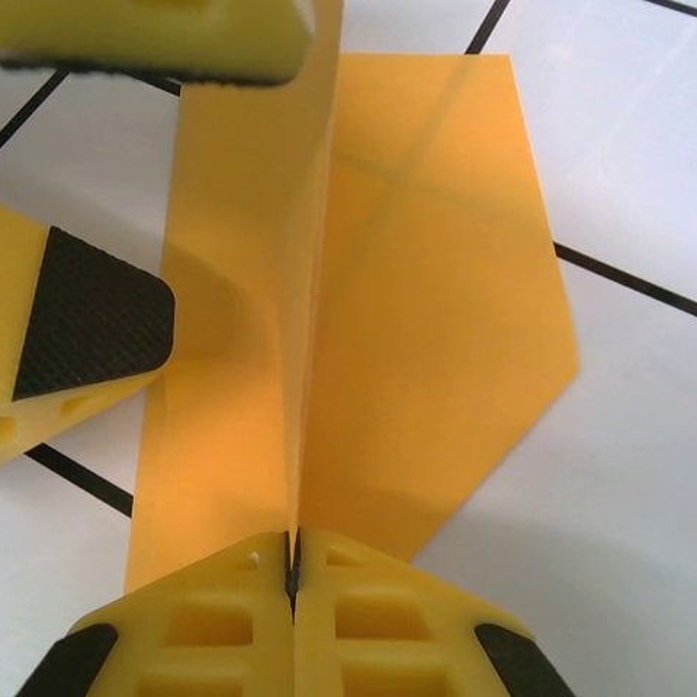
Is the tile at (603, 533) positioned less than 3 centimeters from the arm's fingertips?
no

